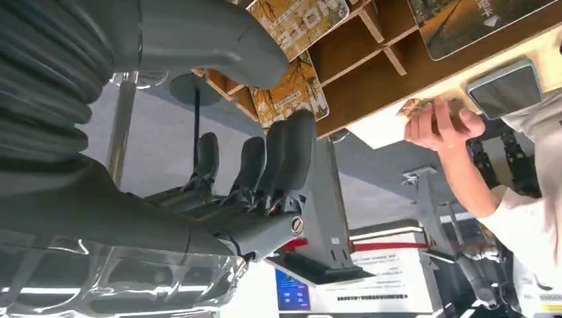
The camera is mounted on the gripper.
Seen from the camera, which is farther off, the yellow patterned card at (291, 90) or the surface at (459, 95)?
Of the yellow patterned card at (291, 90) and the surface at (459, 95), the more distant from the viewpoint is the surface at (459, 95).
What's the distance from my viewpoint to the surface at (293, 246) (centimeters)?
In camera coordinates, the surface at (293, 246) has a depth of 127.8 cm.
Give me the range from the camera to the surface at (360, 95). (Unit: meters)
The surface at (360, 95) lies at roughly 0.202 m from the camera.
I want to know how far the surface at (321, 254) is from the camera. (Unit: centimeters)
The depth of the surface at (321, 254) is 119.7 cm.
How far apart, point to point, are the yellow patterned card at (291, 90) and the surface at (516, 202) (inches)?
The yellow patterned card at (291, 90) and the surface at (516, 202) are 29.2 in apart.
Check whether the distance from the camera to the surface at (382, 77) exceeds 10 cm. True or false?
true
